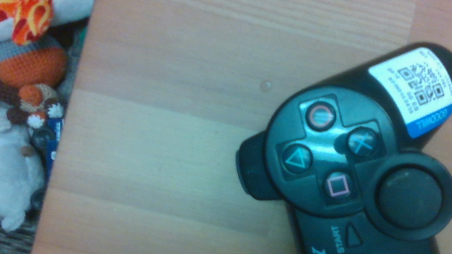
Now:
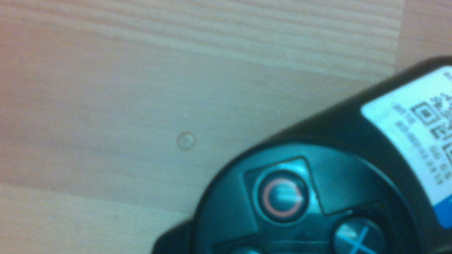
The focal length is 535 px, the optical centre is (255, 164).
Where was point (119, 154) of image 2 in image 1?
[222, 91]
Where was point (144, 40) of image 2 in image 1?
[244, 19]
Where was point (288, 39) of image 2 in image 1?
[338, 25]
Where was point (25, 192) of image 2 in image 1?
[161, 111]
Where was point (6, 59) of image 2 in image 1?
[155, 25]
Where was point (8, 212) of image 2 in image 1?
[149, 123]
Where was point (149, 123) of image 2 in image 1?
[243, 73]
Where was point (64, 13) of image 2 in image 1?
out of view
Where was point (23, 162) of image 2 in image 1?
[161, 92]
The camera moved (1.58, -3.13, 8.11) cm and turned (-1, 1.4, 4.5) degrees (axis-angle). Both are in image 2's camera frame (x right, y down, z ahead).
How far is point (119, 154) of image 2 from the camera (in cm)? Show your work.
In image 1: (222, 91)
Lens distortion: small
With the camera's turn undone = (222, 91) rotated by (1, -1.4, -4.5) degrees = (203, 85)
Disparity in x = 203 - 119 = 84 px
Pixels from centre = 203 - 255 = -52 px
Depth = (focal length × move right - pixels from centre × move ahead) / disparity = (535 × 1.58 - (-52) × 8.11) / 84 = (845.3 - (-421.72)) / 84 = 1267.02 / 84 = 15.1 cm
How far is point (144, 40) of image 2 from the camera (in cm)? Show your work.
In image 1: (244, 19)
Lens distortion: small
With the camera's turn undone = (244, 19) rotated by (1, -1.4, -4.5) degrees = (219, 11)
Disparity in x = 219 - 144 = 75 px
Pixels from centre = 219 - 255 = -36 px
Depth = (focal length × move right - pixels from centre × move ahead) / disparity = (535 × 1.58 - (-36) × 8.11) / 75 = (845.3 - (-291.96)) / 75 = 1137.26 / 75 = 15.2 cm
